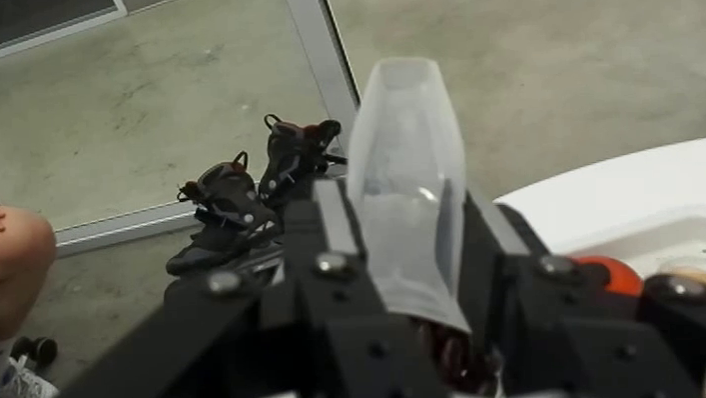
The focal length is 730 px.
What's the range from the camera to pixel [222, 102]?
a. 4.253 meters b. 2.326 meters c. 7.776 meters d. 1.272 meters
b
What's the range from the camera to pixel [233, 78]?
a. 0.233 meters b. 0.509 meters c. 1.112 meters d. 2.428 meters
d
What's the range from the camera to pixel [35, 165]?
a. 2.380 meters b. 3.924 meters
a
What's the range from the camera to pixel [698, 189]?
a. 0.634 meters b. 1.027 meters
a
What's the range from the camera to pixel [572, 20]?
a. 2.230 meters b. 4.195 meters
a
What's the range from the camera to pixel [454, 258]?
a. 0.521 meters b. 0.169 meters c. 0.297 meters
b
